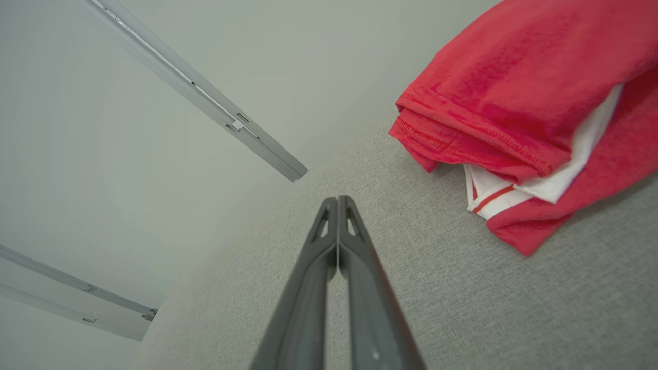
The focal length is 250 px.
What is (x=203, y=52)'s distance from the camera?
612 mm

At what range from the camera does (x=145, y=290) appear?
1092 mm

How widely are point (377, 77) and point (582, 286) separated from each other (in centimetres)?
63.6

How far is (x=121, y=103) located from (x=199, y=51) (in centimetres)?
27.2

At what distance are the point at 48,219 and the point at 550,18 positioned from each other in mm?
1358

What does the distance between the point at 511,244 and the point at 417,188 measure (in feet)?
0.317

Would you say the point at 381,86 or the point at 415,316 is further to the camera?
the point at 381,86

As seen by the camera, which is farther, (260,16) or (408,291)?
(260,16)

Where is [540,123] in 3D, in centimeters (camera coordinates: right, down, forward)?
(12.6, -3.6, 14.8)

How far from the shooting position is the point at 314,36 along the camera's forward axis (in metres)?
0.605

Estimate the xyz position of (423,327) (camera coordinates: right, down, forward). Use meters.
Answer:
(0.063, 0.095, 0.167)

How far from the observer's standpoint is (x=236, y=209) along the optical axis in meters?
0.884

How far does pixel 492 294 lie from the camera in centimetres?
15.3

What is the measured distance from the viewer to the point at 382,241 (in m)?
0.232

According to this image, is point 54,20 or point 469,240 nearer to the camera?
point 469,240

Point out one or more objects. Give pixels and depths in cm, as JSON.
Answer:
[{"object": "garment", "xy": [519, 103], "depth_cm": 15.9}]

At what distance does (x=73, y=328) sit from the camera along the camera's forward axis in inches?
30.88

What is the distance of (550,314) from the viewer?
0.130 m
